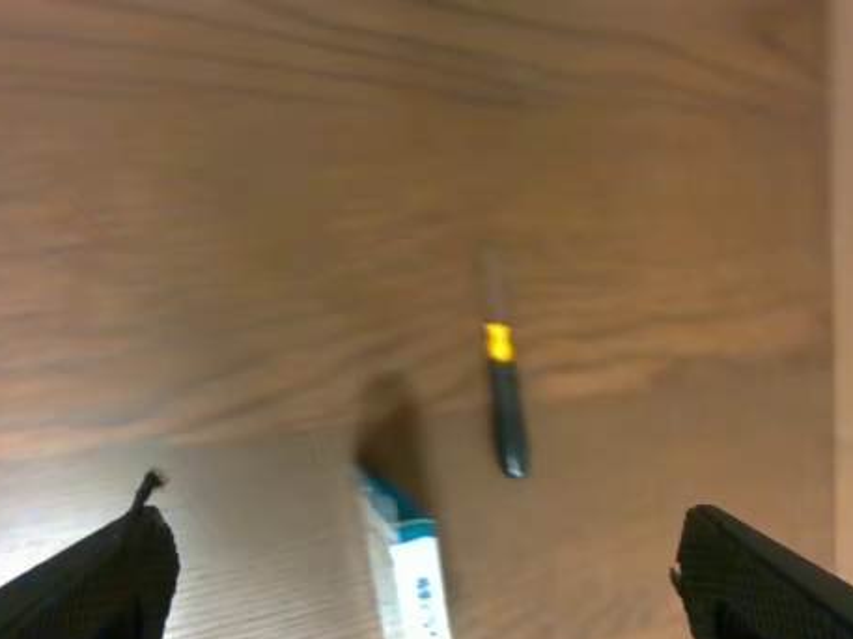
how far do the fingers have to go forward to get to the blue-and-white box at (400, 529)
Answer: Approximately 16.2cm.
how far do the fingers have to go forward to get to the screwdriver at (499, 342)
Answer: Approximately 27.6cm.
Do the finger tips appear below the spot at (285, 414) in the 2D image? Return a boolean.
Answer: True.
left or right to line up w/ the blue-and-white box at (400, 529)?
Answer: Left.
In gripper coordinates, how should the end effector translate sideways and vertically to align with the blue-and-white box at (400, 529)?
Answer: Left 1.2cm, then down 14.3cm.
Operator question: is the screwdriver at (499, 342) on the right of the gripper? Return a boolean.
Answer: True
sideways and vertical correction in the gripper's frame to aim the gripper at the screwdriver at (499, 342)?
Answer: Right 4.7cm, then down 9.4cm.
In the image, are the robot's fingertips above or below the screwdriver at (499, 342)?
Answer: Below.
